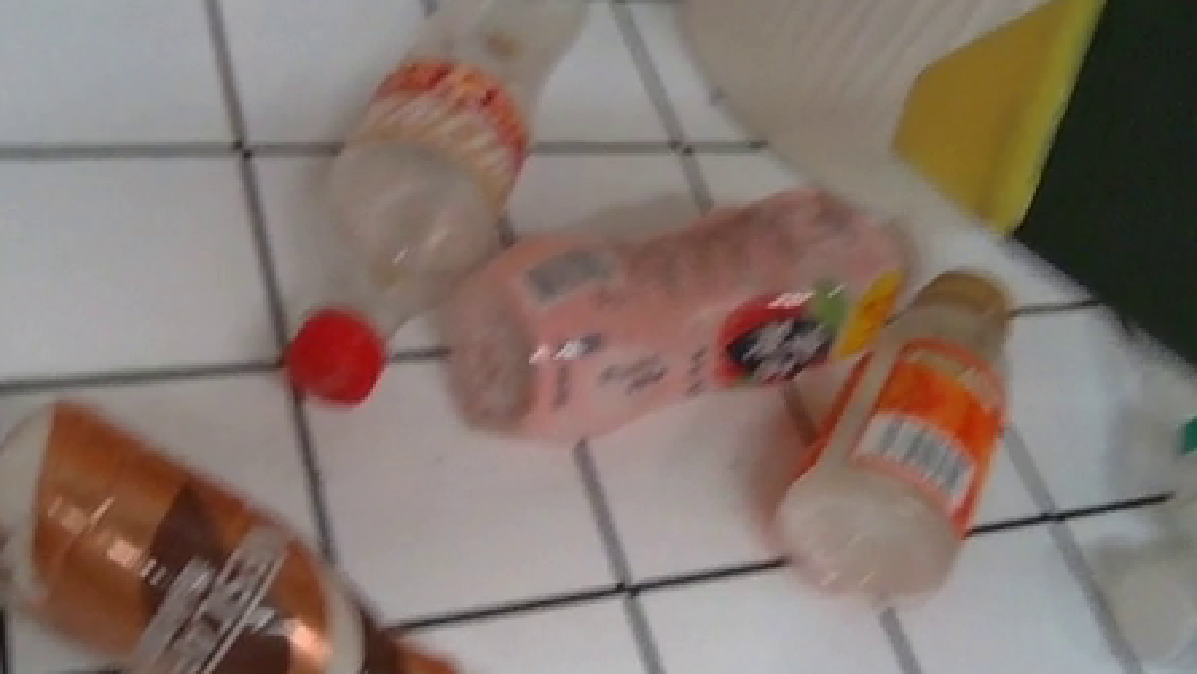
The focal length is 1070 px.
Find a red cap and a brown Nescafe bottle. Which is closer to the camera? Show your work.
Red cap: pixel (334, 358), depth ≈ 33.3 cm
Brown Nescafe bottle: pixel (143, 559), depth ≈ 26.6 cm
Comparison: 26.6 < 33.3
Answer: brown Nescafe bottle
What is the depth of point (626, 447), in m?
0.39
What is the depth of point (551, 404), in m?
0.34
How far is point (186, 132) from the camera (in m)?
0.41
